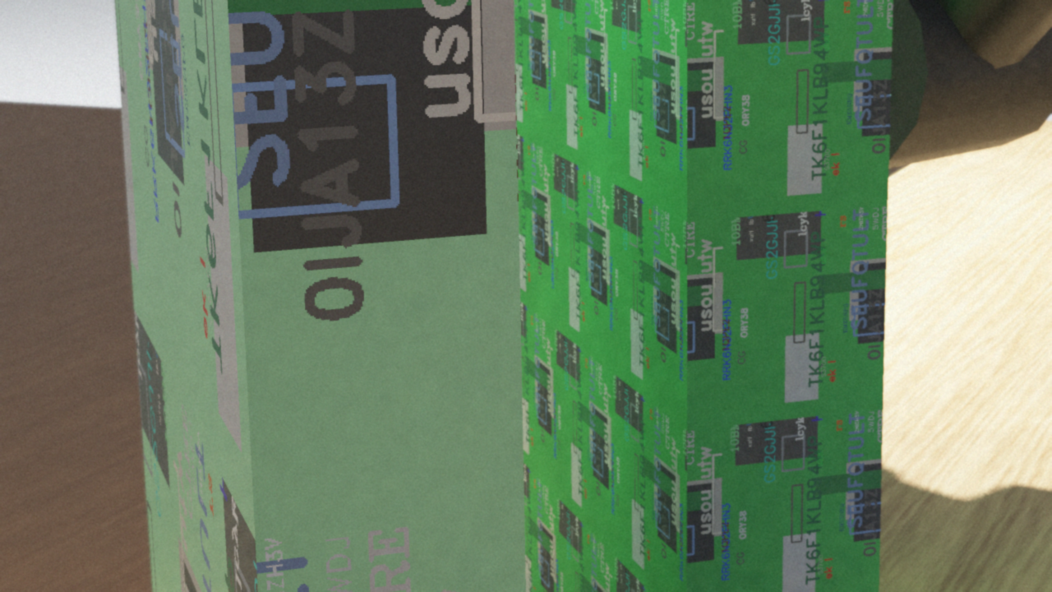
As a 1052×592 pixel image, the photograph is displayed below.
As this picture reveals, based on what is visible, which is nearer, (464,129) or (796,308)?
(464,129)

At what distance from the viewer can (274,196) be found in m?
0.37

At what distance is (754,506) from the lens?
52.1 cm

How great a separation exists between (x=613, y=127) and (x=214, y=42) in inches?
7.09

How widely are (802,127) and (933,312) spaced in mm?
542

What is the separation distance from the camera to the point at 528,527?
0.66 m

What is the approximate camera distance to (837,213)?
50.9 cm

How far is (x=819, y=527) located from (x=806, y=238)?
0.08 m

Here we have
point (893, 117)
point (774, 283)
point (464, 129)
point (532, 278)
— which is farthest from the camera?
point (893, 117)

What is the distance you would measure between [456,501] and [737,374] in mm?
132

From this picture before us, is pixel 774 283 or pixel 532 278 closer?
pixel 774 283

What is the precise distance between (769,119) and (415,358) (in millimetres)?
146

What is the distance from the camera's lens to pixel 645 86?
1.699 feet

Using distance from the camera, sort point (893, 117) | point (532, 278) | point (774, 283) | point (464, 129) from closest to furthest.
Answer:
point (464, 129), point (774, 283), point (532, 278), point (893, 117)

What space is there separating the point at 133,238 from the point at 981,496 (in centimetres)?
35.2

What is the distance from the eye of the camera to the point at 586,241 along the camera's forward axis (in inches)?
22.62

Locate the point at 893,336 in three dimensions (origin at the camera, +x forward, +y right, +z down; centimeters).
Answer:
(98.0, 17.4, 1.9)

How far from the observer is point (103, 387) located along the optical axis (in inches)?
130.07

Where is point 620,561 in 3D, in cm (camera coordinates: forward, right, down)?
(56.9, 2.6, 7.3)

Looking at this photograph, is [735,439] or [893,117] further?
[893,117]

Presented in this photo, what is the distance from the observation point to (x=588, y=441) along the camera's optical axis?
588 millimetres

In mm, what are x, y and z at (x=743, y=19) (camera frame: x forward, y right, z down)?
(491, 52, -66)

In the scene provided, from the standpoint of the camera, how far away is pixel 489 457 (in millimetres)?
398
